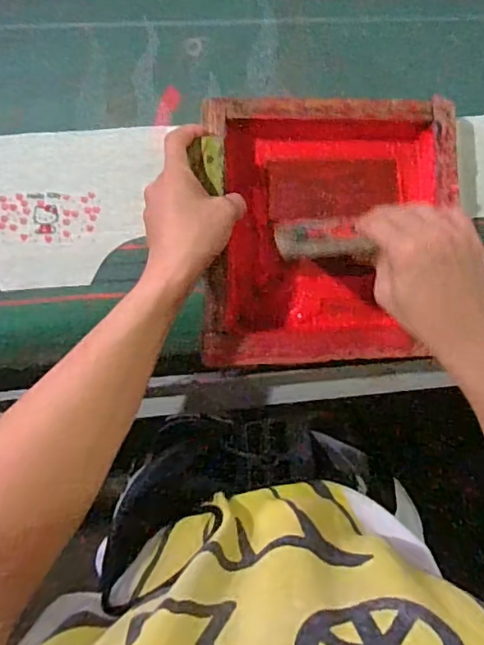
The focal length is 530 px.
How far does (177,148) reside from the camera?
0.460 metres

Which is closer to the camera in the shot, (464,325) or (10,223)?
(464,325)

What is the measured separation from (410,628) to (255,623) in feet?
0.278

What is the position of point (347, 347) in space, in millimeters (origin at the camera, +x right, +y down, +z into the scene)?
(104, 20, 520)

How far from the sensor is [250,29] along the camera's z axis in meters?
0.527

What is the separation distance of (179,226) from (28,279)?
0.670 feet

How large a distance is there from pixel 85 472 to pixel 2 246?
26.4cm

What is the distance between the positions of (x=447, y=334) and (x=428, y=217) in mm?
93

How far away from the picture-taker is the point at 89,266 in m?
0.556

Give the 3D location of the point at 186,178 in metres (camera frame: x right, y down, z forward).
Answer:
(-0.046, -0.125, 0.447)

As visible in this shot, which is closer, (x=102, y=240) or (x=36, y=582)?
(x=36, y=582)

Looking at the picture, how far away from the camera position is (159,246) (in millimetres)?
442

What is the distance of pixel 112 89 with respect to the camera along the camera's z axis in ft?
1.764

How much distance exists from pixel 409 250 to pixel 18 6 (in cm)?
48.3

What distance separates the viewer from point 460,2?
0.507 metres

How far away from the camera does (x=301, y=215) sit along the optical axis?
1.794ft

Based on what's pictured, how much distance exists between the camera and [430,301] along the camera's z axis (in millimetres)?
376

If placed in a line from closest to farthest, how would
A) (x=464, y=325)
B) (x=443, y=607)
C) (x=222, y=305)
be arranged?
(x=443, y=607) → (x=464, y=325) → (x=222, y=305)

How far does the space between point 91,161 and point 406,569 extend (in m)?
0.455

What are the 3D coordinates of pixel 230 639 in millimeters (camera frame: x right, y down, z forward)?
(-3, 162, 317)

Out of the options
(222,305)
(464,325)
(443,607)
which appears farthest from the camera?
(222,305)

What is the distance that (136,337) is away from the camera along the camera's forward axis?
1.363 ft

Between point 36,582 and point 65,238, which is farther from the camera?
point 65,238
